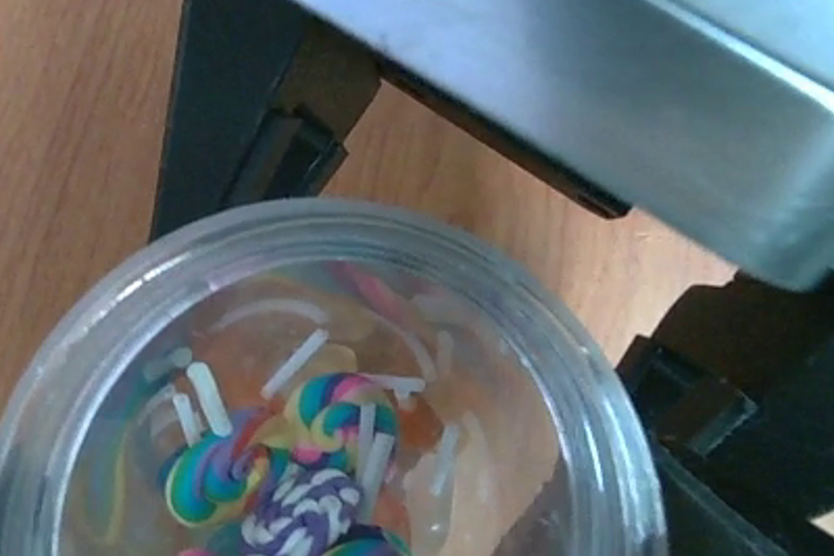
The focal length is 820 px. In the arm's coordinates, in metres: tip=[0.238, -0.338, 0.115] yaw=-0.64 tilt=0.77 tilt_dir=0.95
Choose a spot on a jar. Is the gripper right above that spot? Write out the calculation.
Jar: at (322, 228)
Where the gripper would land: (325, 490)
Gap right in the image ≈ 0.000 m
Gap up in the image ≈ 0.029 m
Image right, in the arm's axes = (cos(yaw), sin(yaw)) = (cos(-0.64), sin(-0.64)) = (0.802, -0.597)
Image up, in the arm's axes = (-sin(yaw), cos(yaw)) = (0.597, 0.802)
Move = gap right × image right + gap up × image up = 0.000 × (0.802, -0.597) + 0.029 × (0.597, 0.802) = (0.017, 0.023) m
Target = tip + move = (0.238, -0.338) + (0.017, 0.023) = (0.255, -0.315) m
Length of the move = √(0.017² + 0.023²) = 0.029 m
Lined up (within 0.02 m)? 0.029 ≥ 0.02, so no
